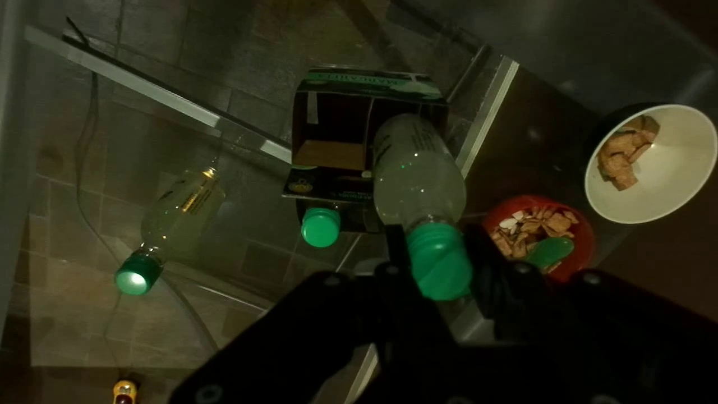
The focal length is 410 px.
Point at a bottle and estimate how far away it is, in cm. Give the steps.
Location: (419, 189)
Edge pixels: (377, 211), (465, 203)
Size in pixels = √((465 − 377)² + (211 − 203)²) = 88 px
Physical size ≈ 4.3 cm
Depth = focal length × physical size ÷ size in pixels = 410 × 4.3 ÷ 88 = 20.0 cm
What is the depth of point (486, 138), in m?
0.442
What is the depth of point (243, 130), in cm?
43.1
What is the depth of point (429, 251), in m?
0.154
